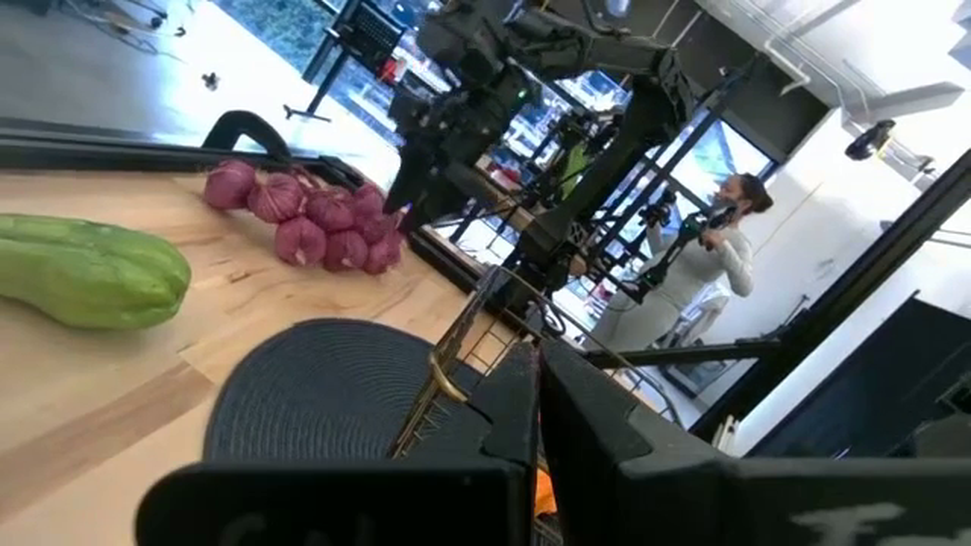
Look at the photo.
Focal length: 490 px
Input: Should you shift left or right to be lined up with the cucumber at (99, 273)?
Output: Easy: left.
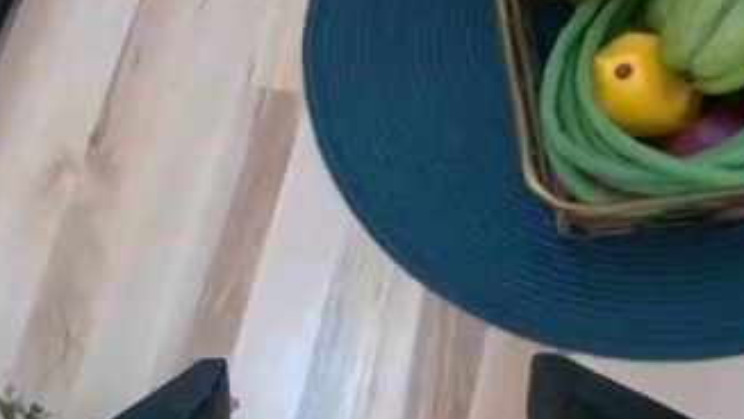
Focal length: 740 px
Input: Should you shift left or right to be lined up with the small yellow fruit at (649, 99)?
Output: Easy: right.
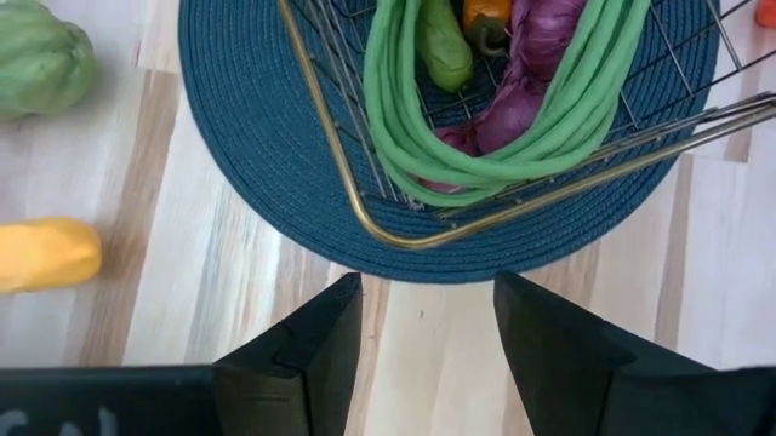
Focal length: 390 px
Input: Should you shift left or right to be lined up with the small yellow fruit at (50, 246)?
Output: Easy: left.
